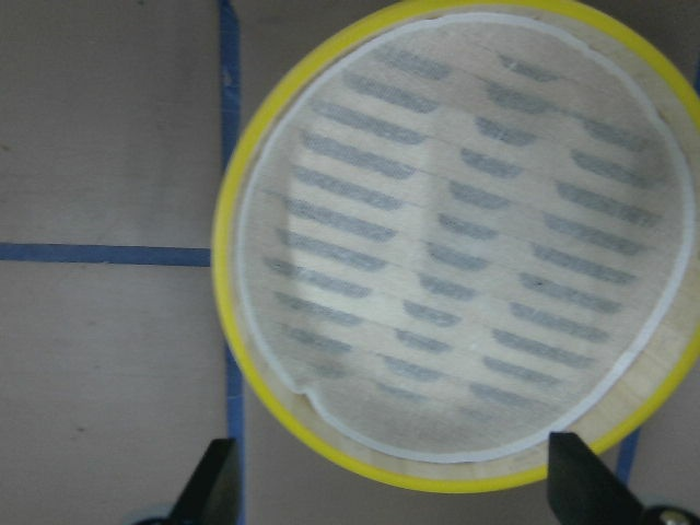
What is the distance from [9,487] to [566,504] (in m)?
0.338

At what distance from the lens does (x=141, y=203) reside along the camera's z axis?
10.73 inches

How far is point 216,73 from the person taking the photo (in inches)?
10.07

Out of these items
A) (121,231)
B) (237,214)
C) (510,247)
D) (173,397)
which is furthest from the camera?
(173,397)

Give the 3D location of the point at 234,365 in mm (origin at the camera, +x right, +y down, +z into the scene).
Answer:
(-69, 61, 299)

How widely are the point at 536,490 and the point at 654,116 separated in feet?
0.763

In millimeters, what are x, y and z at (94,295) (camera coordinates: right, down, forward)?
(-145, 19, 286)

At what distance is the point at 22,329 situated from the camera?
29.1 centimetres

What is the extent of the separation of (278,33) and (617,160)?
6.88 inches

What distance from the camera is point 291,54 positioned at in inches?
10.03

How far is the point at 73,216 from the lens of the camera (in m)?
0.274

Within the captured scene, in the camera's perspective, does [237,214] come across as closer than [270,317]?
Yes

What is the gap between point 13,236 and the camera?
276mm

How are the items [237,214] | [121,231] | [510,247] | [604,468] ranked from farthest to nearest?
[121,231], [510,247], [237,214], [604,468]

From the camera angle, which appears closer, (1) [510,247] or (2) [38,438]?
(1) [510,247]

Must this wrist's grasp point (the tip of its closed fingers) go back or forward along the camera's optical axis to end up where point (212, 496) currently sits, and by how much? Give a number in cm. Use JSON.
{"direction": "back", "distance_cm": 4.2}

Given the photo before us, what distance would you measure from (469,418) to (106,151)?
24.0 centimetres

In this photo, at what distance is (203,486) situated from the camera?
119 mm

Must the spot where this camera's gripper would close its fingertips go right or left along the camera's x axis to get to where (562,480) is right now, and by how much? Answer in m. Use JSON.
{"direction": "right", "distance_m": 0.044}

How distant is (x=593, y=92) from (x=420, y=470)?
200 mm

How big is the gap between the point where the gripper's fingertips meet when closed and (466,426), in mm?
133

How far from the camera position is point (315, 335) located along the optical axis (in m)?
0.267

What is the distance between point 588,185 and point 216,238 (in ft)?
0.582

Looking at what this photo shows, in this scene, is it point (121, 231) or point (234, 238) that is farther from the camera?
point (121, 231)

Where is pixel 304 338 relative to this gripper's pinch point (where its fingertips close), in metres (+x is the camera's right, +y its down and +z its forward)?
(-0.037, -0.018, 0.107)

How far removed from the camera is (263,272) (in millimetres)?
254

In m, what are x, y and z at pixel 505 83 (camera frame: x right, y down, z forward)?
(0.070, -0.082, 0.232)
